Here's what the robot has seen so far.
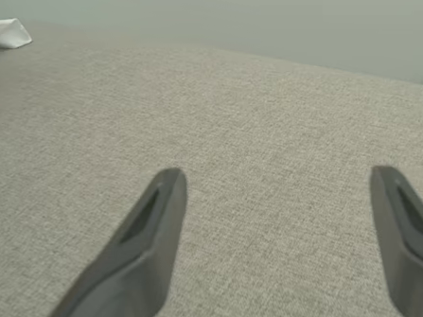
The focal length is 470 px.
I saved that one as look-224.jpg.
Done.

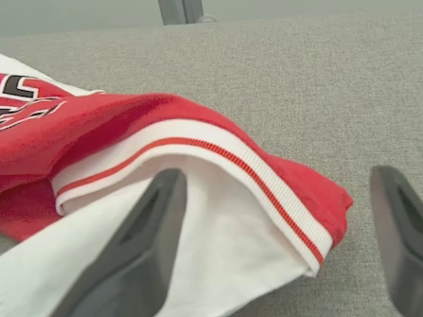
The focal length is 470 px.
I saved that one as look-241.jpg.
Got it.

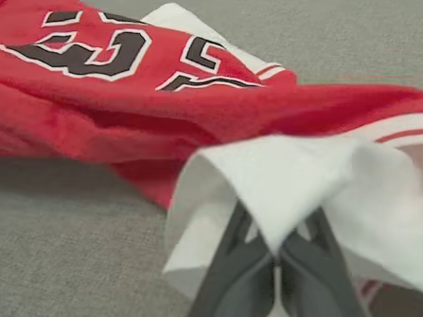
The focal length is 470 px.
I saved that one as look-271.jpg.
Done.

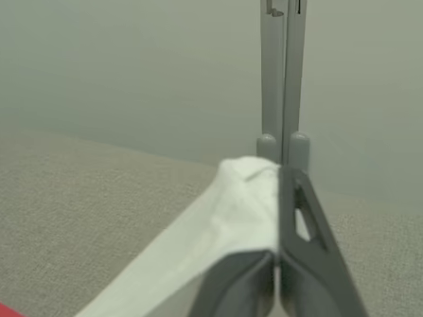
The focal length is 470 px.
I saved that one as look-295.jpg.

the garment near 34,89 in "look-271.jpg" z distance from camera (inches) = 8.4
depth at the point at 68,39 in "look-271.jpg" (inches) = 10.3
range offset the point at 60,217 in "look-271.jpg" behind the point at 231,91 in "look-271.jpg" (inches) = 1.7
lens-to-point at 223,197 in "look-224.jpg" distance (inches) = 9.0
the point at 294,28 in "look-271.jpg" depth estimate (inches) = 12.8
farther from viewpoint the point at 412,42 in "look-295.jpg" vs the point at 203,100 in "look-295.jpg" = point at 203,100 in "look-295.jpg"
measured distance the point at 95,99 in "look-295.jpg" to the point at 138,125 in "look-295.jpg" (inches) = 4.0
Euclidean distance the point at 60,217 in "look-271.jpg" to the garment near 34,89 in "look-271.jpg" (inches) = 2.3
